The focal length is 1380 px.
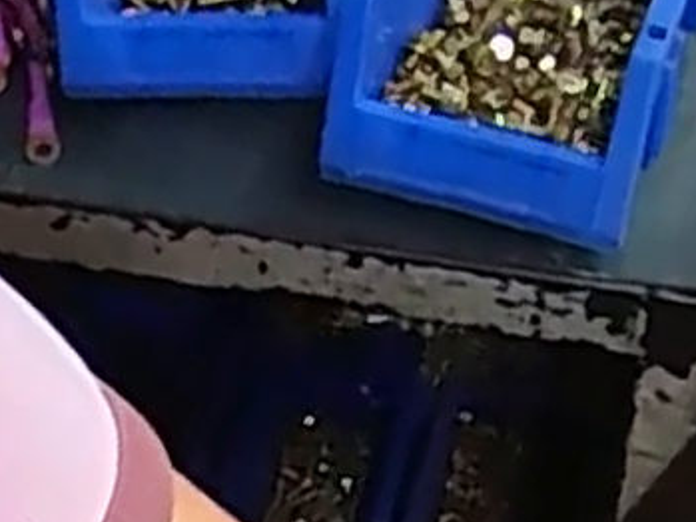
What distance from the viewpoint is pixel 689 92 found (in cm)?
49.6

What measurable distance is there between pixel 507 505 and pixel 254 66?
0.423m

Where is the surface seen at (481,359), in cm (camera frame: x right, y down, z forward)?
(7.9, 5.8, 81.8)

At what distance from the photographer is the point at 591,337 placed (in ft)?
1.567

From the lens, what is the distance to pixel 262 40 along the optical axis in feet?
1.619

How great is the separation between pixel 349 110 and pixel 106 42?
0.095 m

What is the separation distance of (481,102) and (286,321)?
1.301ft

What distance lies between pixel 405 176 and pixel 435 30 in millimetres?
65

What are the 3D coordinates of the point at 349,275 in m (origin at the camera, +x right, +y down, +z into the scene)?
(0.001, 0.005, 0.484)

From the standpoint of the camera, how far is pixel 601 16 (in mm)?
492

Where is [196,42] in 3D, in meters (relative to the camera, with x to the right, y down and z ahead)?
(-0.053, -0.077, 0.493)

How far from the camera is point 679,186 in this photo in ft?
1.566

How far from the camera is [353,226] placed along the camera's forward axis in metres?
0.475

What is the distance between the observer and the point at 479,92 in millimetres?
476

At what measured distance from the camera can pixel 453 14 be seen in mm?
500

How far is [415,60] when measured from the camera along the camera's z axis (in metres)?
0.484
